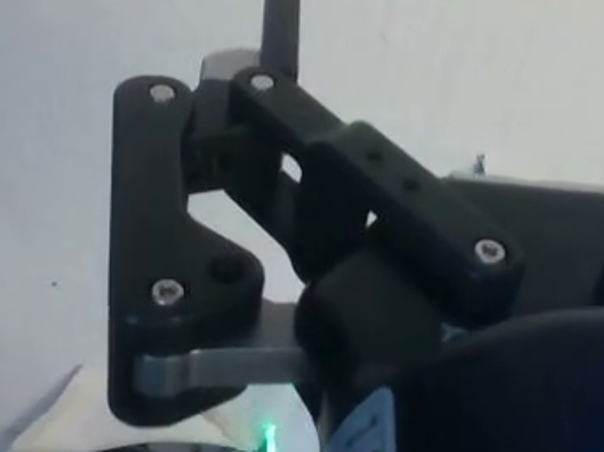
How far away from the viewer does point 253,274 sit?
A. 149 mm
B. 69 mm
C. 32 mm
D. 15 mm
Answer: A. 149 mm
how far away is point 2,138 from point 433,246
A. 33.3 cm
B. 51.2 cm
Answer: B. 51.2 cm
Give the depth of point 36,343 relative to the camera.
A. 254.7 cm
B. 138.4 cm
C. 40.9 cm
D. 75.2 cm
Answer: D. 75.2 cm
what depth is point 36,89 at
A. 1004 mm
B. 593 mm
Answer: B. 593 mm
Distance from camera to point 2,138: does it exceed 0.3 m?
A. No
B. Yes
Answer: B. Yes
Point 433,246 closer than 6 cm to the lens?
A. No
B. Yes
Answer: A. No
